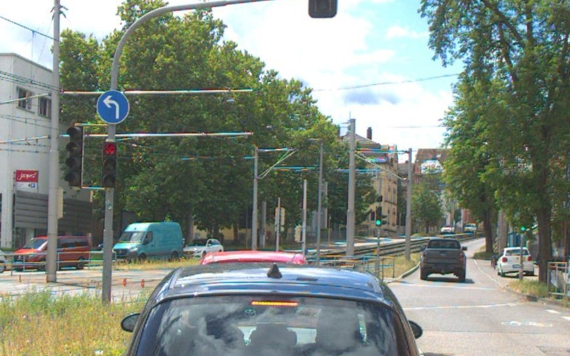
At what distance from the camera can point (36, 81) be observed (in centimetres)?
7165

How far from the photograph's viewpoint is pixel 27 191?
70194 millimetres

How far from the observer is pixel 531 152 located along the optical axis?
38.0 metres

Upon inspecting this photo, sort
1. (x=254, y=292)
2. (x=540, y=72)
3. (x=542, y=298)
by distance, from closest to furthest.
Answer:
1. (x=254, y=292)
2. (x=542, y=298)
3. (x=540, y=72)

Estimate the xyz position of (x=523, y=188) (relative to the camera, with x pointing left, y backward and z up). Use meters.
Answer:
(-8.68, -39.06, -0.37)

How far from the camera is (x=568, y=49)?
3645 cm

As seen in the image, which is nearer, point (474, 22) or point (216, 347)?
point (216, 347)

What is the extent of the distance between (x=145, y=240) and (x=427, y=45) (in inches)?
1207

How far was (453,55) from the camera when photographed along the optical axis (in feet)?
137

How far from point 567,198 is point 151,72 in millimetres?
45286

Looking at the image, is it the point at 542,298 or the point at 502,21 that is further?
the point at 502,21

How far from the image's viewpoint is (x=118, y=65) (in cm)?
7522

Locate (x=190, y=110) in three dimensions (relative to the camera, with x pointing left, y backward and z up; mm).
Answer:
(6495, -72841, 4440)

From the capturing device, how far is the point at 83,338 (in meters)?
11.8

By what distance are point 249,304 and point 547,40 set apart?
3493 cm

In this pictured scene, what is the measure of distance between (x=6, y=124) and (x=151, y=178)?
10.2 m

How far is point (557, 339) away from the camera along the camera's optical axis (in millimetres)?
18761

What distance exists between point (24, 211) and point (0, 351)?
57.9 metres

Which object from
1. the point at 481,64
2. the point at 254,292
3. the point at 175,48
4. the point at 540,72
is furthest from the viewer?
the point at 175,48

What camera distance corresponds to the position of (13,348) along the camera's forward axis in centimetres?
1151

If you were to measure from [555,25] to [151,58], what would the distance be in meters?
42.4

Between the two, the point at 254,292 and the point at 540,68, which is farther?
the point at 540,68

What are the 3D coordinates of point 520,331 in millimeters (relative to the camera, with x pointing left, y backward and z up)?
(-4516, -20403, -2823)
